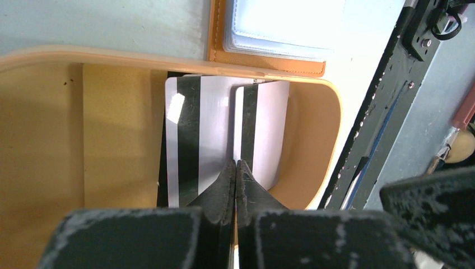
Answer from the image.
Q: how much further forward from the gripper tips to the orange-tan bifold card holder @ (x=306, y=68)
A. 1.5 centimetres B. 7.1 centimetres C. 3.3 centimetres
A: B
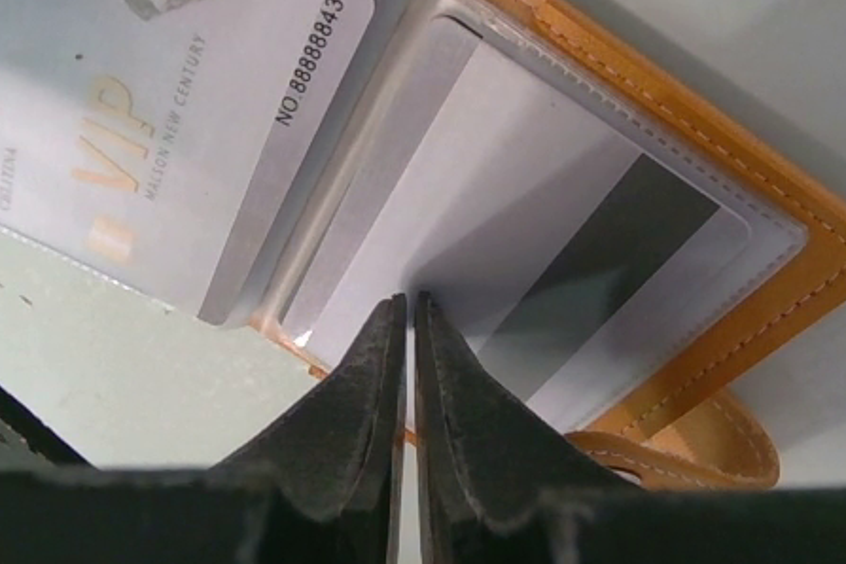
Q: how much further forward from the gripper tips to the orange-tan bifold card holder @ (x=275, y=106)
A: 1.3 centimetres.
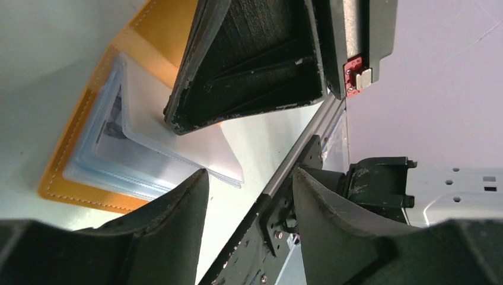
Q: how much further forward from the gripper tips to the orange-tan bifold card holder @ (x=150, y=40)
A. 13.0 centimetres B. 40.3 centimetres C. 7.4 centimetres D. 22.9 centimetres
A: C
